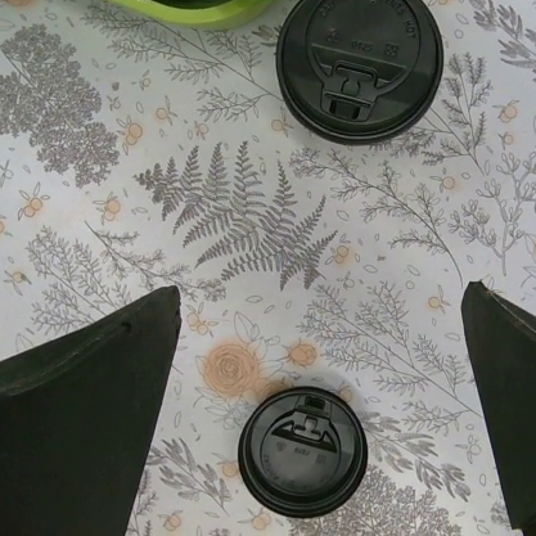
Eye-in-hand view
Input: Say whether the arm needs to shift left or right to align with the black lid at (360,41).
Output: right
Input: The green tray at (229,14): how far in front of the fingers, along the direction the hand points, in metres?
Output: 0.210 m
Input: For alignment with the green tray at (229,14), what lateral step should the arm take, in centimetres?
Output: left by 5.7 cm
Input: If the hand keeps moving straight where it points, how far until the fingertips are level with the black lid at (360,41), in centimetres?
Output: 16.3 cm
